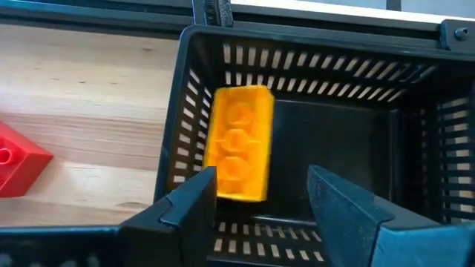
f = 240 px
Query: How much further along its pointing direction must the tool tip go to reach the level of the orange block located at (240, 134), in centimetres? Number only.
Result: 3.9
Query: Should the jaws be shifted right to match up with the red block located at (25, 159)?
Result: no
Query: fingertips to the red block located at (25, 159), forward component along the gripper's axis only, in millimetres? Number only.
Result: 34
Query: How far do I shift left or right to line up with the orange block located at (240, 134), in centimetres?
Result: left: 1.1
